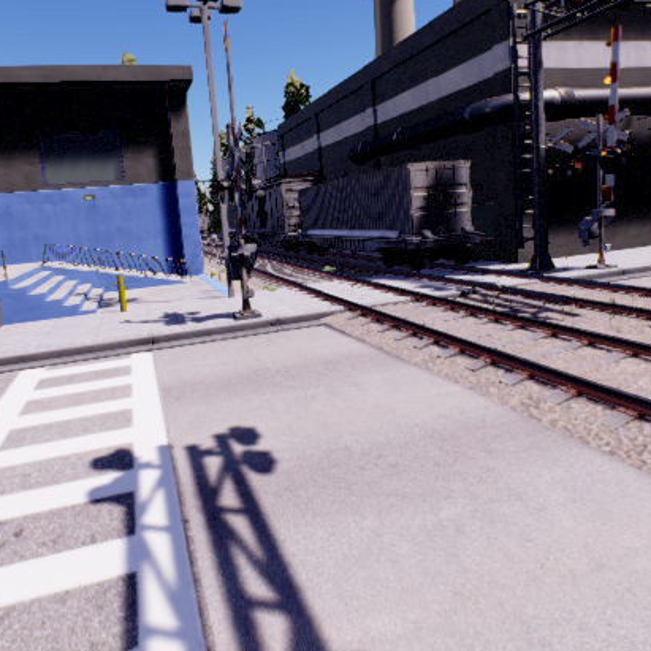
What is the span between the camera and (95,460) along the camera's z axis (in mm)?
6613

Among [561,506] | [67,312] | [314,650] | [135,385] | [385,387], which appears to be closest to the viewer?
[314,650]

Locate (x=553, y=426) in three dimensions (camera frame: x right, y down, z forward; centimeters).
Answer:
(281, 122, 695)

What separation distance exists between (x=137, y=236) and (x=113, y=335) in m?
14.2

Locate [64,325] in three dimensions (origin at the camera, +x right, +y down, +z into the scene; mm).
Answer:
(-7837, -26, 14429)

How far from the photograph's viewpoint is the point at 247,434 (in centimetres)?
718

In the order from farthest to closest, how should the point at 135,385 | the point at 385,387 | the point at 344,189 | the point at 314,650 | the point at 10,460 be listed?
the point at 344,189 > the point at 135,385 > the point at 385,387 > the point at 10,460 > the point at 314,650

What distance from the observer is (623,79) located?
839 inches

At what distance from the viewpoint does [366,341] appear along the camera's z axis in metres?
11.4

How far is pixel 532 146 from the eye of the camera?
56.7ft

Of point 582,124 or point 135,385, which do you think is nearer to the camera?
point 135,385

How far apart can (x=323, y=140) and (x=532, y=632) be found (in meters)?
36.3

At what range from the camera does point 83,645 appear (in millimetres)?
3815

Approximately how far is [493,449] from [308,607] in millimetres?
3256

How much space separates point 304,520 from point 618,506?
116 inches

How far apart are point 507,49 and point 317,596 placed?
20.5m

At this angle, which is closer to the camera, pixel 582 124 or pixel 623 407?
pixel 623 407

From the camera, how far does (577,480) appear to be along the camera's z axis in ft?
19.0

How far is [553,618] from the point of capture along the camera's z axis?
13.3 ft

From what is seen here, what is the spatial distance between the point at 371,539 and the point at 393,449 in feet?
5.86

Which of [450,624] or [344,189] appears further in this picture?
[344,189]

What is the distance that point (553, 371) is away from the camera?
7.94 meters

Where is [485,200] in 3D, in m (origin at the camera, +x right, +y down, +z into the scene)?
(6.66, -5.42, 21.92)
